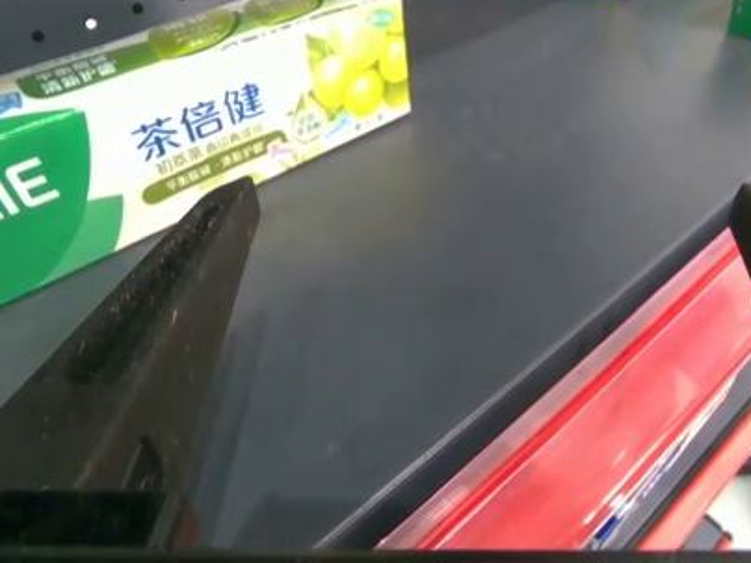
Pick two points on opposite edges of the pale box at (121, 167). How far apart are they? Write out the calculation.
Physical size ≈ 6.2 cm
Edges: (79, 52), (146, 236)
Size in pixels = √((146 − 79)² + (236 − 52)²) = 196 px
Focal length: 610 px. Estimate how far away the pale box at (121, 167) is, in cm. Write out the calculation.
Depth = focal length × physical size / size in pixels = 610 × 6.2 / 196 = 19.3 cm
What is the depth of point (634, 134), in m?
0.248
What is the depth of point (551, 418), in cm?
16.1
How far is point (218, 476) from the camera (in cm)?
14.9
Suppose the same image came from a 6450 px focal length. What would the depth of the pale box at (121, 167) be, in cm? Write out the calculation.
Depth = focal length × physical size / size in pixels = 6450 × 6.2 / 196 = 204.0 cm
